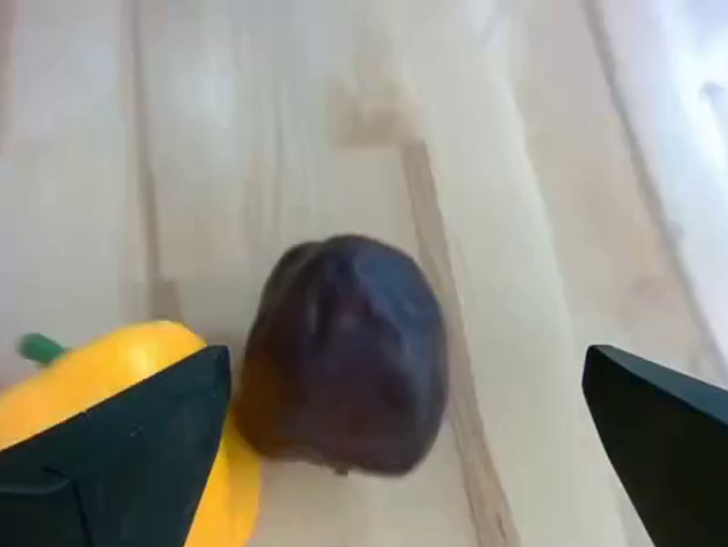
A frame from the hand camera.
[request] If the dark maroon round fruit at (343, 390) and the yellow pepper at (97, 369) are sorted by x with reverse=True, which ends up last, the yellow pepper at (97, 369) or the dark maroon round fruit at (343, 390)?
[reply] the yellow pepper
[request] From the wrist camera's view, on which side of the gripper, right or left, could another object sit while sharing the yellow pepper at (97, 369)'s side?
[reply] left
